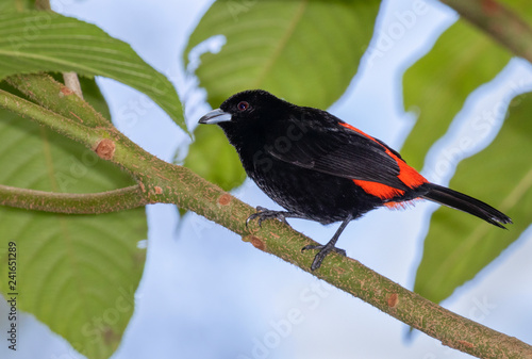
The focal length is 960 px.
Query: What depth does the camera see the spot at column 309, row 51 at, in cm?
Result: The estimated depth of the spot at column 309, row 51 from the camera is 45.8 cm.
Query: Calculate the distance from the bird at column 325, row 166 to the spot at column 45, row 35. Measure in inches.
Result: The vector from the bird at column 325, row 166 to the spot at column 45, row 35 has a length of 7.4 in.
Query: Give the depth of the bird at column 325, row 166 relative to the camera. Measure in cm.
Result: The camera sees the bird at column 325, row 166 at a depth of 48.1 cm.
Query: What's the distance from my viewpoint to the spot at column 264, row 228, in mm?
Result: The spot at column 264, row 228 is at a depth of 388 mm.
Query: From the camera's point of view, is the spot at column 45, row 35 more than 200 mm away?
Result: Yes
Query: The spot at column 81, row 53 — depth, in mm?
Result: The camera sees the spot at column 81, row 53 at a depth of 332 mm.
